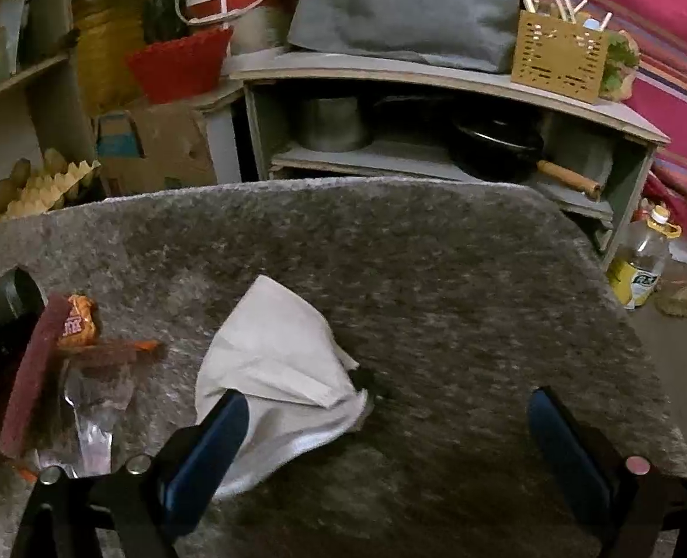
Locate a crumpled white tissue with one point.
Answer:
(280, 353)

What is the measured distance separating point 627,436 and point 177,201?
1.197 feet

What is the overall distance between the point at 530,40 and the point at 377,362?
0.562m

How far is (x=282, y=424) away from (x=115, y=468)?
10.3cm

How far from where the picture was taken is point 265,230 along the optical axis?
261 millimetres

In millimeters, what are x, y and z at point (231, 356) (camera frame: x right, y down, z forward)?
(-51, 34, 155)

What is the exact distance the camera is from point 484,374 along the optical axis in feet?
0.540

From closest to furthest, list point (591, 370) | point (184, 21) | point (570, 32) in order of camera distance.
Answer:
point (591, 370), point (570, 32), point (184, 21)

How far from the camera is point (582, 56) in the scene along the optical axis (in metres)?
0.398

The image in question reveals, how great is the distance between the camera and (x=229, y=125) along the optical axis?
61.0 cm

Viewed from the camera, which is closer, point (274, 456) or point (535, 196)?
point (274, 456)

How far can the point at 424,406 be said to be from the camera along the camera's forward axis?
15.6cm

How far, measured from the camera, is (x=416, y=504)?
123 mm

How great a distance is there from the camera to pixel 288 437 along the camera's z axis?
0.401ft

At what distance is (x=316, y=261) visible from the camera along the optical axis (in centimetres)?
23.5

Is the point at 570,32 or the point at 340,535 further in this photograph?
the point at 570,32

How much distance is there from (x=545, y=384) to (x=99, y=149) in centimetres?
86.8

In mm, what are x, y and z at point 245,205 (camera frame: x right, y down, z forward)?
(-81, -59, 284)
